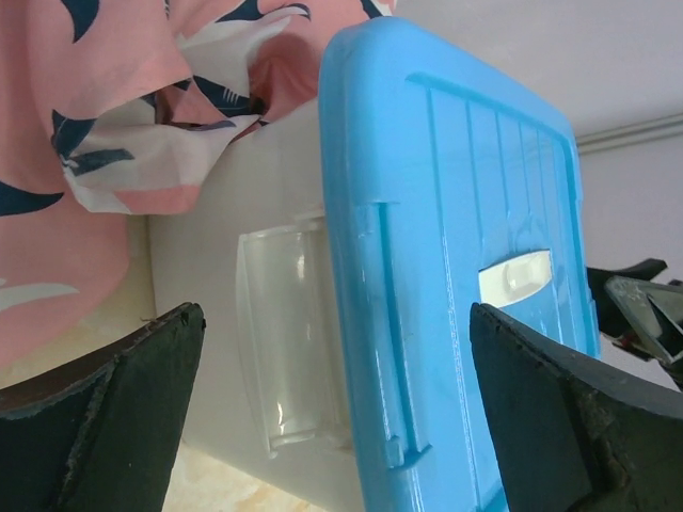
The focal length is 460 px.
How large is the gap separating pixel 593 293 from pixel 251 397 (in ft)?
1.355

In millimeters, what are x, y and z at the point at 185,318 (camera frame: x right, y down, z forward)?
(-45, 18, 131)

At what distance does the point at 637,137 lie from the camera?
83.4 cm

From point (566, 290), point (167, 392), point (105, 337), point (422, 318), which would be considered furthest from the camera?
point (566, 290)

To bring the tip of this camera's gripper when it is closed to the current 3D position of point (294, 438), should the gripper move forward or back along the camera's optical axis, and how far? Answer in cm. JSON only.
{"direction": "forward", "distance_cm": 2.6}

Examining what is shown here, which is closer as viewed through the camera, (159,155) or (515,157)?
(159,155)

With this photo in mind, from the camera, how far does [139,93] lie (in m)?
0.164

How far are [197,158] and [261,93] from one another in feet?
0.322

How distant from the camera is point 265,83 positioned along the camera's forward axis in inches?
10.95

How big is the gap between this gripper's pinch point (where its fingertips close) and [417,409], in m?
0.049

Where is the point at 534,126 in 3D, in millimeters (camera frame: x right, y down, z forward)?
(132, -89, 316)

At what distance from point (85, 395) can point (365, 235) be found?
0.097 metres

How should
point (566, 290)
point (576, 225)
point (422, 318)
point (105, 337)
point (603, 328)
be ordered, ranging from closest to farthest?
point (422, 318)
point (105, 337)
point (566, 290)
point (576, 225)
point (603, 328)

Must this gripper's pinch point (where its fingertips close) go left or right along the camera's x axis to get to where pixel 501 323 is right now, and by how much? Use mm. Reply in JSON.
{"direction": "right", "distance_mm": 45}

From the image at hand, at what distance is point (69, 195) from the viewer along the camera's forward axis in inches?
8.19

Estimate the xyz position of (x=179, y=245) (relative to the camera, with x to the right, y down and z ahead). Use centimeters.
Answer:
(-9.0, -0.6, 25.6)

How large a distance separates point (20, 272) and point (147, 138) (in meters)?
0.083

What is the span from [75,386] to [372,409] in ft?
0.326

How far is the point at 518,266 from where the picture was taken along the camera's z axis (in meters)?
0.270

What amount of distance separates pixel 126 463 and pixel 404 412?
9.7 cm

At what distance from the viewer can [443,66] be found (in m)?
0.198

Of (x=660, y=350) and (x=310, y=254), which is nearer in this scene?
(x=310, y=254)

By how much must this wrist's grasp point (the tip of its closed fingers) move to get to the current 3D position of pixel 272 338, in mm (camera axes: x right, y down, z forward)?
(-24, 11, 22)

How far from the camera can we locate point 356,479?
17.5 cm

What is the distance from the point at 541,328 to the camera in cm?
29.8

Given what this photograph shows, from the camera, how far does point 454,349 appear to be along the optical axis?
7.69 inches

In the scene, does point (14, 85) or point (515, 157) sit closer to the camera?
point (14, 85)
